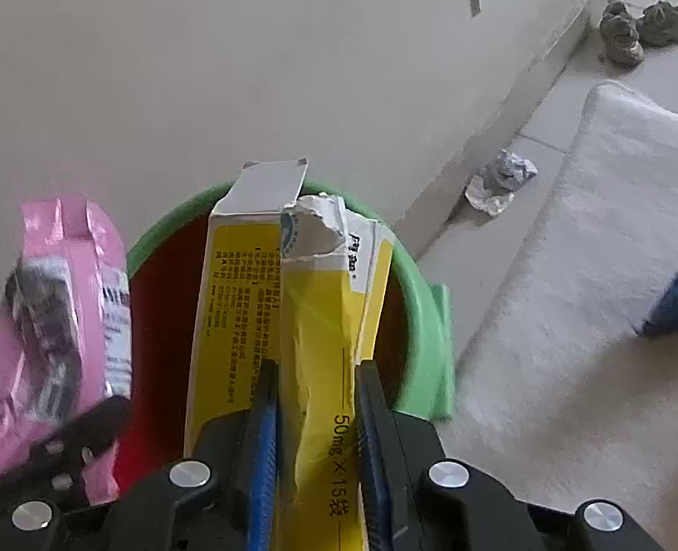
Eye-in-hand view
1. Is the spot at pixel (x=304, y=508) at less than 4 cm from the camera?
No
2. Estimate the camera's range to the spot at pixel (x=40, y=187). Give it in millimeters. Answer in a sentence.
The depth of the spot at pixel (x=40, y=187) is 354 mm.
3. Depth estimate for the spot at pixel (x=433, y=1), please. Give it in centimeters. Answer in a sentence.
The spot at pixel (x=433, y=1) appears at a camera distance of 59 cm.
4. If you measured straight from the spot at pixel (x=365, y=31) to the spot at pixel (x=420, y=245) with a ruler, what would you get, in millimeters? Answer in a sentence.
The vector from the spot at pixel (x=365, y=31) to the spot at pixel (x=420, y=245) has a length of 391 mm.
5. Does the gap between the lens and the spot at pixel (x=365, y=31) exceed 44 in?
No
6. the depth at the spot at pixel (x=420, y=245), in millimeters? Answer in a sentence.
Seen from the camera, the spot at pixel (x=420, y=245) lies at a depth of 834 mm.
